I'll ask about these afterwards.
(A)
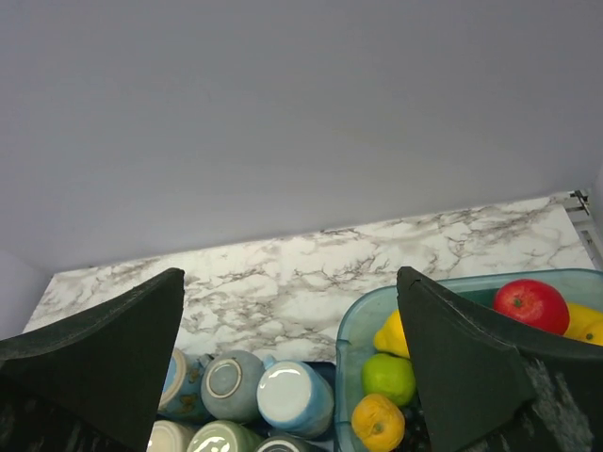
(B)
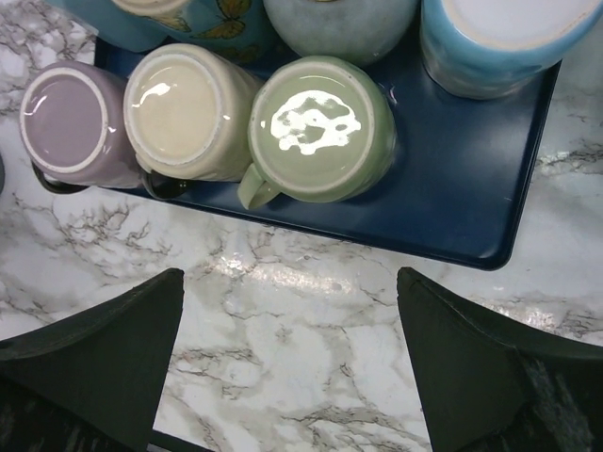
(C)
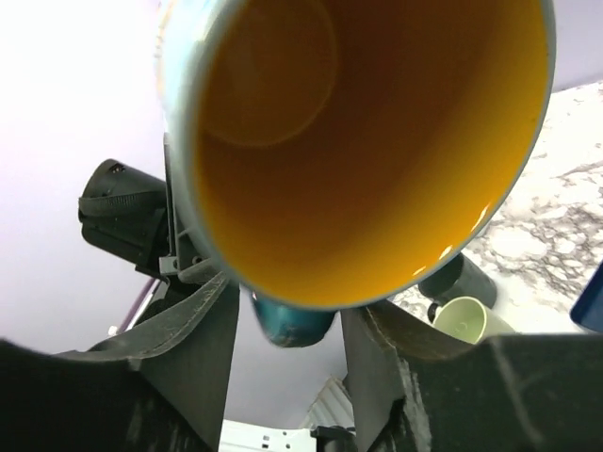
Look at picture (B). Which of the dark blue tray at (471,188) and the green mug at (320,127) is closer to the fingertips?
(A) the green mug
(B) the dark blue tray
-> (A)
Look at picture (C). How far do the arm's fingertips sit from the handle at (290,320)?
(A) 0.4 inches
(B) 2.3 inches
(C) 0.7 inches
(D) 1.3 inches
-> (D)
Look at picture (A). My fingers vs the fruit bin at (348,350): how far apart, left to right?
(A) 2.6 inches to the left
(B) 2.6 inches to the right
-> (B)
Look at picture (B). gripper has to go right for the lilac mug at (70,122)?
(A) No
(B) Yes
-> (A)
